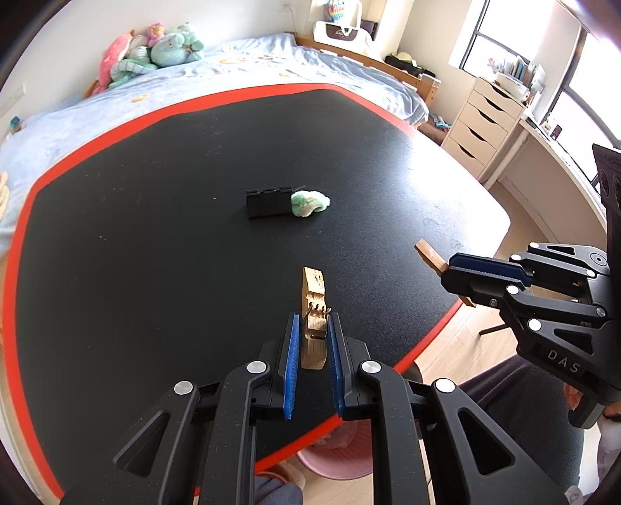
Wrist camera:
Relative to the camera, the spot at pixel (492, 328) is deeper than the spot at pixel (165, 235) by 492 mm.
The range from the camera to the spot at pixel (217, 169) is 231 mm.
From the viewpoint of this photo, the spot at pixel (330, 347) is 98 mm away.
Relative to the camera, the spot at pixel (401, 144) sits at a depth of 331 mm.
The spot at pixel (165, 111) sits 301 mm from the camera.
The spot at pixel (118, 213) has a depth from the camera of 181 mm.
